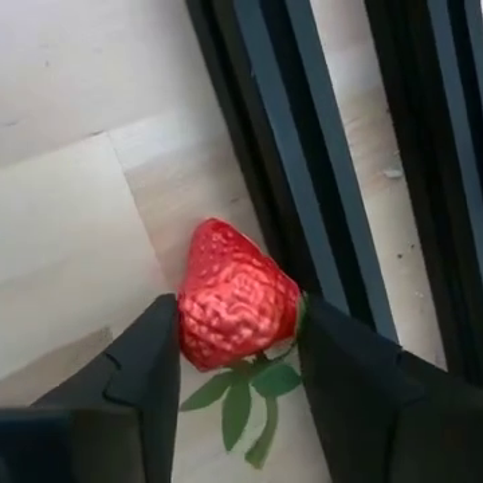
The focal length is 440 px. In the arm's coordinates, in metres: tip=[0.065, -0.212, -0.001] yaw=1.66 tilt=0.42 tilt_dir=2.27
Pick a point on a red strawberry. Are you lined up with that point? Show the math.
Red strawberry: at (236, 302)
Going straight down, the gripper lands at: (250, 315)
Gap right in the picture ≈ -0.009 m
Gap up in the picture ≈ 0.007 m
Picture right, in the arm's axes = (cos(yaw), sin(yaw)) = (cos(1.66), sin(1.66)) = (-0.089, 0.996)
Picture up, in the arm's axes = (-sin(yaw), cos(yaw)) = (-0.996, -0.089)
Move = gap right × picture right + gap up × picture up = -0.009 × (-0.089, 0.996) + 0.007 × (-0.996, -0.089) = (-0.006, -0.010) m
Target = tip + move = (0.065, -0.212) + (-0.006, -0.010) = (0.059, -0.222) m
Distance to move = √((-0.006)² + (-0.010)²) = 0.012 m
Lined up (within 0.02 m)? 0.012 < 0.02, so yes
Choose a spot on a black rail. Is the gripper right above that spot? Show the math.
Black rail: at (318, 175)
Going straight down, the gripper lands at: (250, 315)
Gap right in the picture ≈ 0.014 m
Gap up in the picture ≈ 0.034 m
Picture right, in the arm's axes = (cos(yaw), sin(yaw)) = (cos(1.66), sin(1.66)) = (-0.089, 0.996)
Picture up, in the arm's axes = (-sin(yaw), cos(yaw)) = (-0.996, -0.089)
Move = gap right × picture right + gap up × picture up = 0.014 × (-0.089, 0.996) + 0.034 × (-0.996, -0.089) = (-0.035, 0.011) m
Target = tip + move = (0.065, -0.212) + (-0.035, 0.011) = (0.030, -0.201) m
Distance to move = √((-0.035)² + 0.011²) = 0.037 m
Lined up (within 0.02 m)? 0.037 ≥ 0.02, so no
